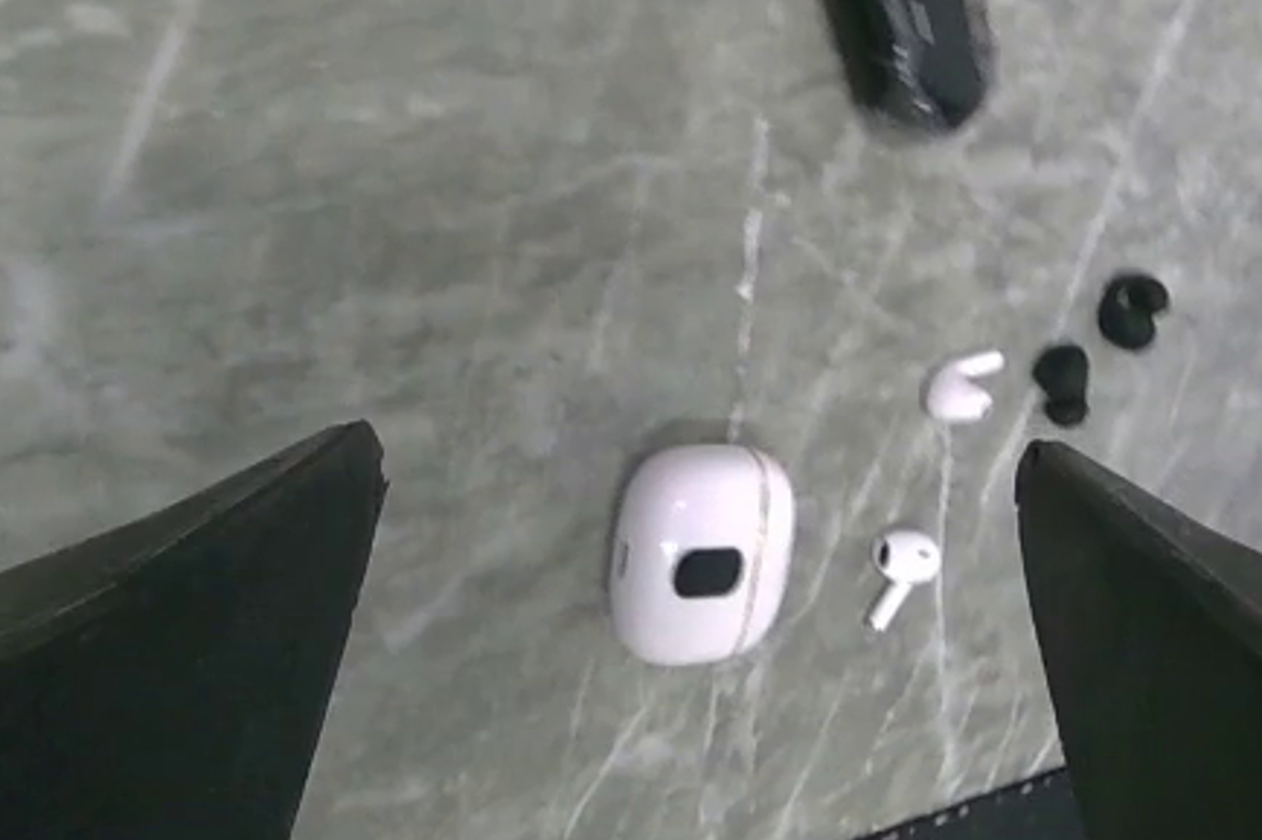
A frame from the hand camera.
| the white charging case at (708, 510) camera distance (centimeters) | 26.4 |
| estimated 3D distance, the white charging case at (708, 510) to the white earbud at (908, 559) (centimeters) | 8.4 |
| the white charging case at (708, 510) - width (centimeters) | 4.4 |
